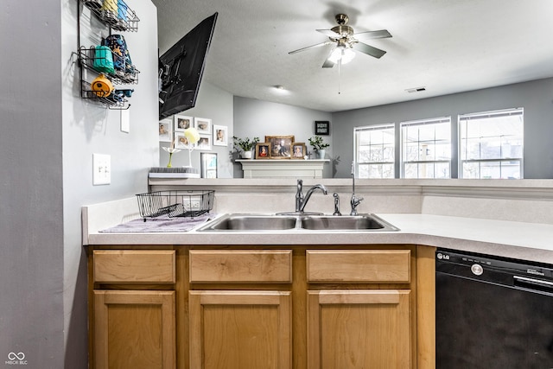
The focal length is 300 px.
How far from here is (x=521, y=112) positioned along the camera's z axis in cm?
459

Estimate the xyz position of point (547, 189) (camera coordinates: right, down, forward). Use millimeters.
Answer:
(1226, 23, 1354)

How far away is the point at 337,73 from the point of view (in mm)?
4398

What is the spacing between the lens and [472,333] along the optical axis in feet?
3.40

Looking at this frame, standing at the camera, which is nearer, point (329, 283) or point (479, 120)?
point (329, 283)

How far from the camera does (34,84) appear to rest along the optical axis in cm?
102

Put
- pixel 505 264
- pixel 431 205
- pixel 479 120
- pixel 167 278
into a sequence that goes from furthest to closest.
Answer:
pixel 479 120, pixel 431 205, pixel 167 278, pixel 505 264

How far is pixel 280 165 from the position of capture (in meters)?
5.70

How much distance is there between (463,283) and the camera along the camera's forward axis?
1.05 metres

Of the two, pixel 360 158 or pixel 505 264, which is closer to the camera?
pixel 505 264

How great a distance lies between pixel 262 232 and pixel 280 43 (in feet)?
10.1

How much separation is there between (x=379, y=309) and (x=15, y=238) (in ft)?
4.37

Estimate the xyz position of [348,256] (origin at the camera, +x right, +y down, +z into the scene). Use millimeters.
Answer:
(280, 278, 1160)

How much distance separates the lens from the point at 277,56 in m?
3.95

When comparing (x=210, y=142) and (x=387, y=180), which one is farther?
(x=210, y=142)

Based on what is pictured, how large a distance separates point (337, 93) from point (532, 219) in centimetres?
425

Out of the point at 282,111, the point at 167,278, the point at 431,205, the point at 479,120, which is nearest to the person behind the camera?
the point at 167,278

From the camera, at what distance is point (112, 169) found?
52.6 inches

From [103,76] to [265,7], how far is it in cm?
222

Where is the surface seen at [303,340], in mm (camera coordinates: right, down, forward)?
(107, 610, 1173)

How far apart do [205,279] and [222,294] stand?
9 cm

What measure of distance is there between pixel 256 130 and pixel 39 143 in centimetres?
490

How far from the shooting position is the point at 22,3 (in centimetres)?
102
